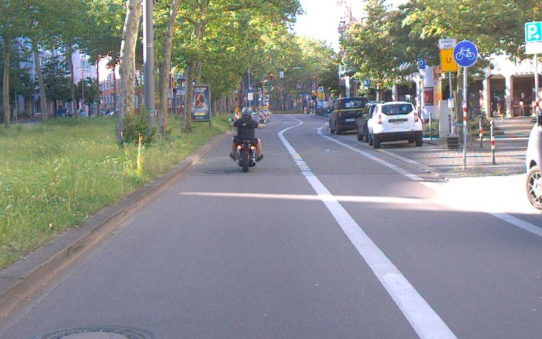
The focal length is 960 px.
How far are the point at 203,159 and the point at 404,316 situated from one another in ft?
79.1

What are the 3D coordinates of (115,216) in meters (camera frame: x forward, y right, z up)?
(12.89, -2.06, -0.59)

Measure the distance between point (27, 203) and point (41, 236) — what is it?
0.50 metres

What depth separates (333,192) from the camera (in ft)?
60.6

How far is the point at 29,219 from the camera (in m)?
11.3

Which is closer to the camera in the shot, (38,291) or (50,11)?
(38,291)

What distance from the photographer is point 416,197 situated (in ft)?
57.0

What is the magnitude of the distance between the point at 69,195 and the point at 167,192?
504 cm

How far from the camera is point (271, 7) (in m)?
58.9

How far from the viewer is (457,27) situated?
35.2 metres

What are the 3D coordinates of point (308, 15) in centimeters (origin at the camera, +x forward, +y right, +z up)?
(5541, 216, 855)

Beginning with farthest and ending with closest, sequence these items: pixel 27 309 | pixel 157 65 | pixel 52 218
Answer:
pixel 157 65 → pixel 52 218 → pixel 27 309

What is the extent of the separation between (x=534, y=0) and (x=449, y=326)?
41.9m

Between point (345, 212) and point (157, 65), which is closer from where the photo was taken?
point (345, 212)

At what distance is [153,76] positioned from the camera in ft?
102

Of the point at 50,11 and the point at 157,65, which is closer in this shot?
the point at 157,65

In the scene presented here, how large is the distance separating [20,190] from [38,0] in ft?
168

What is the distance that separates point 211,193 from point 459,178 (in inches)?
239

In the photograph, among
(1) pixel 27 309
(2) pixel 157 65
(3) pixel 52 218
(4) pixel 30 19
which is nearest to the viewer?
(1) pixel 27 309

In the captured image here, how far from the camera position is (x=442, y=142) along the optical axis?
3796 cm

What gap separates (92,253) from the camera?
34.7 feet

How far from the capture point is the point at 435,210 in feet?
49.1

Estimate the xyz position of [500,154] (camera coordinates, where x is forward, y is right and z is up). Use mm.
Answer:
(28987, 6904, 429)
